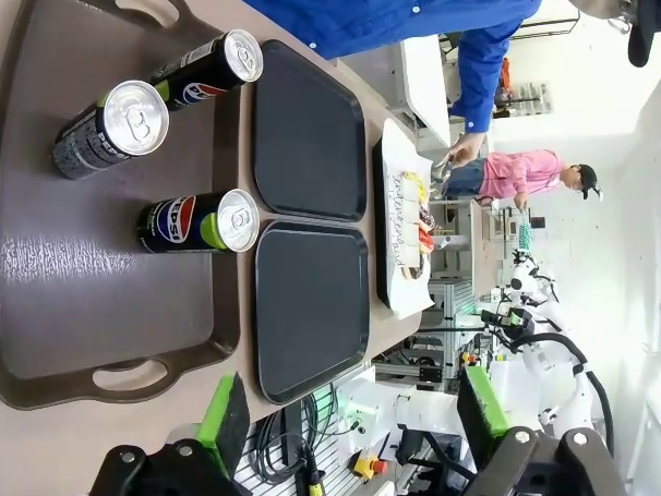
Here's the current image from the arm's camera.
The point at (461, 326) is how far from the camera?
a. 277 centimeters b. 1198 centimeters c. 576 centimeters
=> a. 277 centimeters
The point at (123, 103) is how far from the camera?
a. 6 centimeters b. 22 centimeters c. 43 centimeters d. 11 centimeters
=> b. 22 centimeters
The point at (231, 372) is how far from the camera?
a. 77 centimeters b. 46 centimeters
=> b. 46 centimeters
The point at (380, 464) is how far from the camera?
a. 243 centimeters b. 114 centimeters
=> b. 114 centimeters
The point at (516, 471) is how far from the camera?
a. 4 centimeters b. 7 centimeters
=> b. 7 centimeters
